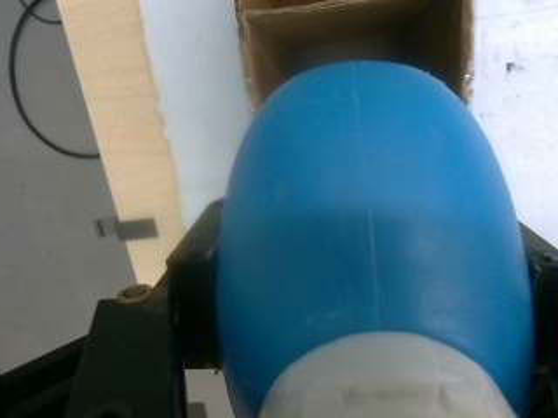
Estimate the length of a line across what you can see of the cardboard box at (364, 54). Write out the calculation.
Real size: about 10.0 cm
Opposite edges: (243, 54), (471, 54)
Apparent size = 471 - 243 = 228 px
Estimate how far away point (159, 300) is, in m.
0.07
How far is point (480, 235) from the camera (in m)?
0.07
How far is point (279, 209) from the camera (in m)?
0.07
